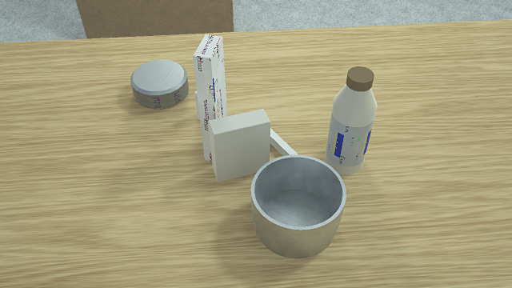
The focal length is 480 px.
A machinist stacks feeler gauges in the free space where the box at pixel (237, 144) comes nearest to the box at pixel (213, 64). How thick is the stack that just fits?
6 millimeters
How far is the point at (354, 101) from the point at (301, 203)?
141 millimeters
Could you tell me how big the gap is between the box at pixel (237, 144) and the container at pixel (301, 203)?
36 millimeters
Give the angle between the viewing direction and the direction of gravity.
44 degrees
